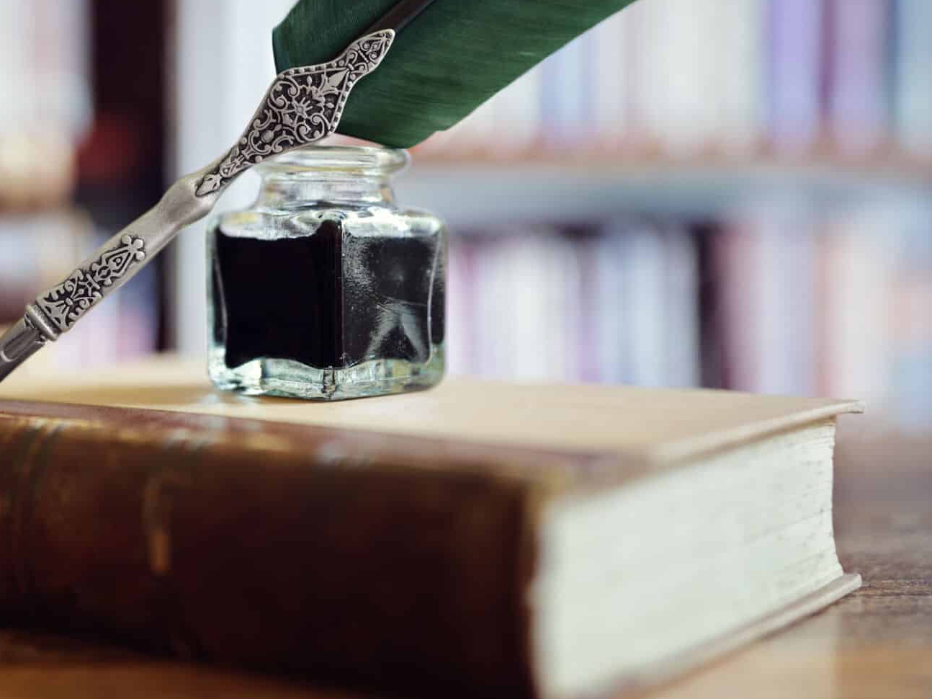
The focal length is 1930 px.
Q1. What is the depth value of the brown book cover seen at column 334, row 526?
A1. About 354 mm

Q2. pixel column 297, row 191 or pixel column 462, row 555 nearer to camera
A2. Pixel column 462, row 555

Q3. How far does the camera sit from pixel column 730, row 550?
A3. About 386 mm

Q4. Is distance camera to the glass ink bottle seen at column 327, row 281 smaller than 200 mm?
A4. Nope

Q5. Pixel column 358, row 548 is how far from the camera?
A5. About 351 mm

